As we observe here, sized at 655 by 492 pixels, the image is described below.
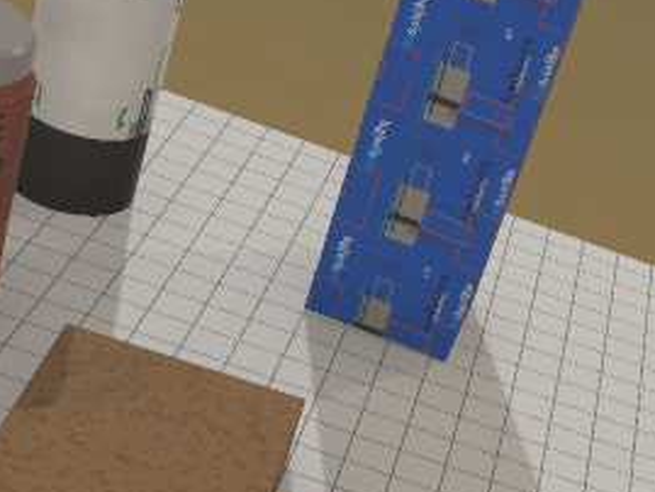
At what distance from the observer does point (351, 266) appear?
0.778m

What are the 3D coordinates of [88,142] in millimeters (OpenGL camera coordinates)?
(-105, 46, -794)

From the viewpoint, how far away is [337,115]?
2930mm

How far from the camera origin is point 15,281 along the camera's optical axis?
0.750 meters

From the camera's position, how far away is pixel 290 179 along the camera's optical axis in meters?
0.905

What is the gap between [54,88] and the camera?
78.5 centimetres

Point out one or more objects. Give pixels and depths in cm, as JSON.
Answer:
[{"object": "box", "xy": [449, 120], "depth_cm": 73.7}]

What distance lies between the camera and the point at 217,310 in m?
0.772

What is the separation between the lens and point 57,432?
61.9 cm

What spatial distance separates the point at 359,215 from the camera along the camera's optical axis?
76.7cm
